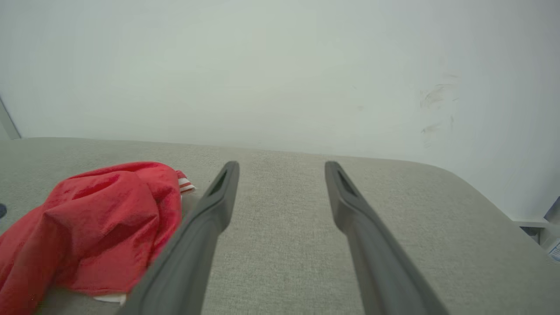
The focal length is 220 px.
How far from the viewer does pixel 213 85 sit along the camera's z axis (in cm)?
58.3

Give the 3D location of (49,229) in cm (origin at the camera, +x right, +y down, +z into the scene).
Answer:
(-18.3, 5.9, 15.9)

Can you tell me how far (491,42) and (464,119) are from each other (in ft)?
0.63

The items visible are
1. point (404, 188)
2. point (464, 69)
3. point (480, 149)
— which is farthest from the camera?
point (480, 149)

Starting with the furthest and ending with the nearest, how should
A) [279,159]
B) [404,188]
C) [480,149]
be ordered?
[480,149], [279,159], [404,188]

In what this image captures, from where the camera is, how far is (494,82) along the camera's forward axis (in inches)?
20.58

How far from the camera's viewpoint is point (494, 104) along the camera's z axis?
1.790ft

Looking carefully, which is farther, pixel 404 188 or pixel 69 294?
pixel 404 188

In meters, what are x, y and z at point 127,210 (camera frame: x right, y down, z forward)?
(-0.129, 0.046, 0.175)

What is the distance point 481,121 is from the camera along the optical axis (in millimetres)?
567

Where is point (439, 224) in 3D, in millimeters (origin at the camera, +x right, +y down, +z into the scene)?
(215, 94, 282)

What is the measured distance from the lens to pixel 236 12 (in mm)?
505

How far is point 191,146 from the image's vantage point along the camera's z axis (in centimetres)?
46.3

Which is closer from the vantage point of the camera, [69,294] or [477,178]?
[69,294]

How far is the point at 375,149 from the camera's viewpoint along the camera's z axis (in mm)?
623

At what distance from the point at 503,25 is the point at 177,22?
0.79 m

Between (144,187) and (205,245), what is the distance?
0.16 meters

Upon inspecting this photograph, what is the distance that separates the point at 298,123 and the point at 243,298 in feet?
1.58

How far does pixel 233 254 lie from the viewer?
0.22 m

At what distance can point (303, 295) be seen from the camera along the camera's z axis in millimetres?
192

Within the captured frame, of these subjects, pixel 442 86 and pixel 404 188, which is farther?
pixel 442 86

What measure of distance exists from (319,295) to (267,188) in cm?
16.3
